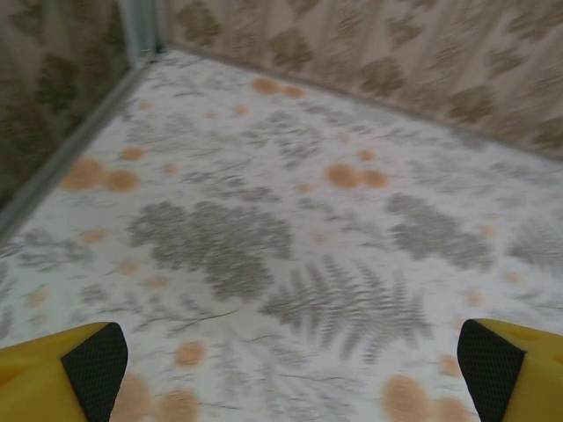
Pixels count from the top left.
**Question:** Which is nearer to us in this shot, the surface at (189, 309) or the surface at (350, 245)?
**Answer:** surface at (189, 309)

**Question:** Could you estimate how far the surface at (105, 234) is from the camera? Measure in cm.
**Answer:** 31.2

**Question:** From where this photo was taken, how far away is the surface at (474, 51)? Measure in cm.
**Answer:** 45.3

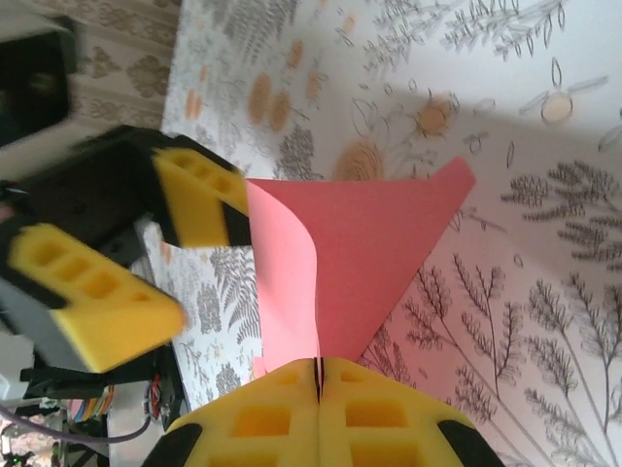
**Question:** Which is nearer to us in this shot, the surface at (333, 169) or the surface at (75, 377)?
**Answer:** surface at (333, 169)

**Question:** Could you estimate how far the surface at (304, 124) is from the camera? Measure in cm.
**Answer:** 24.3

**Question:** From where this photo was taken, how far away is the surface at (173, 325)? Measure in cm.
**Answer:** 13.7

